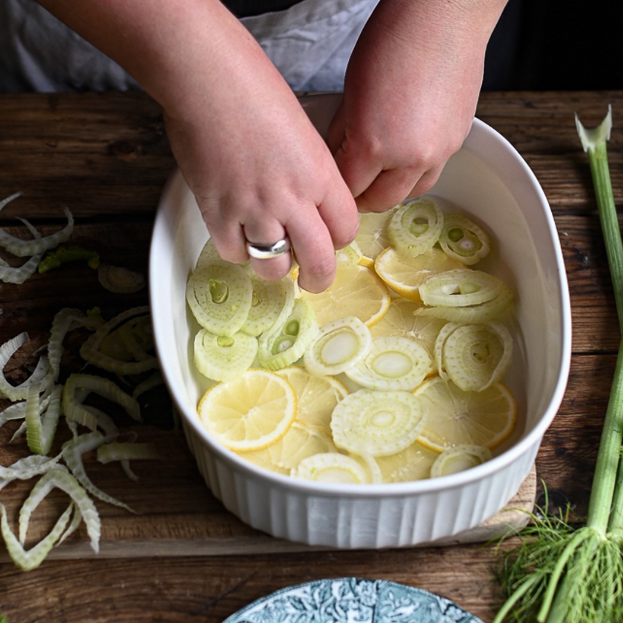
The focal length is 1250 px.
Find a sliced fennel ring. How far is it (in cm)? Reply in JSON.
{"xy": [377, 422], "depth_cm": 74.2}
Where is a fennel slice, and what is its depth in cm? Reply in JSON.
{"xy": [461, 289], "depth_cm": 80.8}
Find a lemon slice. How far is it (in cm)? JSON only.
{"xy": [465, 415], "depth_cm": 76.1}
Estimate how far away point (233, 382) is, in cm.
75.8
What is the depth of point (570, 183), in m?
0.940
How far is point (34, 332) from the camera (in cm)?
82.5
